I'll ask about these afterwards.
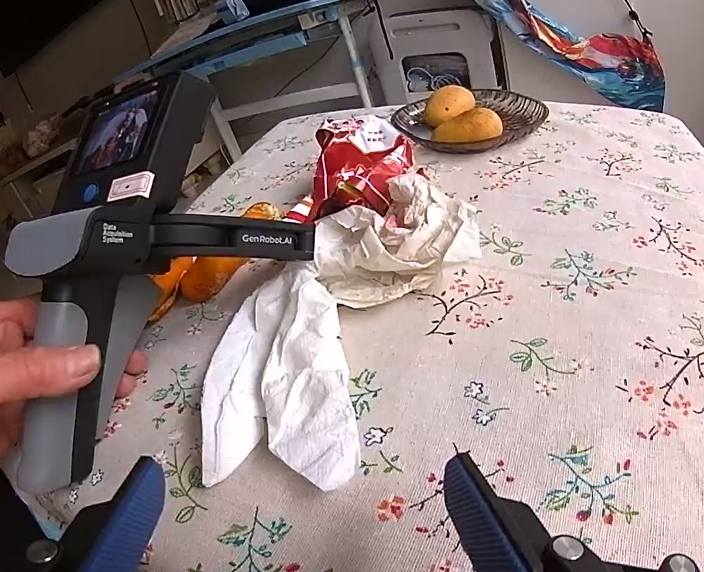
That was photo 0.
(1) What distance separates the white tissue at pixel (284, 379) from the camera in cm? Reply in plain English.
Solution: The white tissue at pixel (284, 379) is at a depth of 19 centimeters.
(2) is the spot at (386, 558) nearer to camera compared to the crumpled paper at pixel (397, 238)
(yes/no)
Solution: yes
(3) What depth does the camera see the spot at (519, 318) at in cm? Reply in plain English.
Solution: The image puts the spot at (519, 318) at a depth of 20 centimeters.
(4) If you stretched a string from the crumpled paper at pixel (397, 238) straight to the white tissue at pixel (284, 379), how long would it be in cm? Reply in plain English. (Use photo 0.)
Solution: From the crumpled paper at pixel (397, 238) to the white tissue at pixel (284, 379) it is 10 centimeters.
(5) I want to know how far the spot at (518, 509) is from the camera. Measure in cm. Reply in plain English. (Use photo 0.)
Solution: From where the picture was taken, the spot at (518, 509) is about 8 centimeters away.
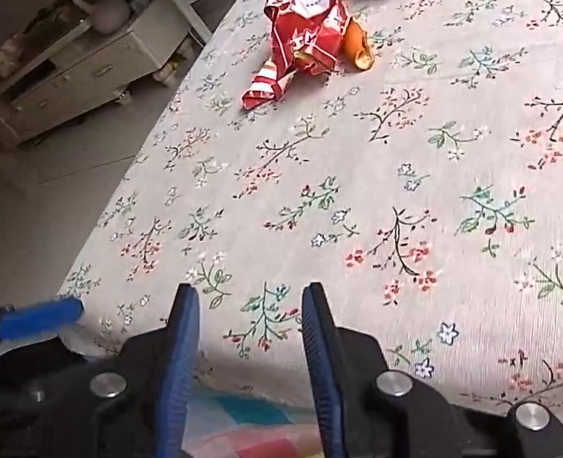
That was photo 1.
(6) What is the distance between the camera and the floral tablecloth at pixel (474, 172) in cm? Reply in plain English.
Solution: The floral tablecloth at pixel (474, 172) is at a depth of 23 centimeters.
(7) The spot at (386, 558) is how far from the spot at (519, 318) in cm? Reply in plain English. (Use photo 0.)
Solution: Between the spot at (519, 318) and the spot at (386, 558), the distance is 13 centimeters.
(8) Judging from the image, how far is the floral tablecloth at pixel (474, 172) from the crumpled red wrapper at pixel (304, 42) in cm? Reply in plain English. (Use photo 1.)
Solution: The direct distance between the floral tablecloth at pixel (474, 172) and the crumpled red wrapper at pixel (304, 42) works out to 20 centimeters.
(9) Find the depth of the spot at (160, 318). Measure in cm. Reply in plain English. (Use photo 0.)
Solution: Looking through the camera, the spot at (160, 318) is about 27 centimeters away.
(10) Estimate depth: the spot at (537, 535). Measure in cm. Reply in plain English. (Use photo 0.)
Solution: Seen from the camera, the spot at (537, 535) lies at a depth of 8 centimeters.
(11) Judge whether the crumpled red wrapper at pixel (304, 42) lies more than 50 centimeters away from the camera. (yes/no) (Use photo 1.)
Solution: no
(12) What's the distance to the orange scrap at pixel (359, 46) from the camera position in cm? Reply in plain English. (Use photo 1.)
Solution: The image puts the orange scrap at pixel (359, 46) at a depth of 35 centimeters.
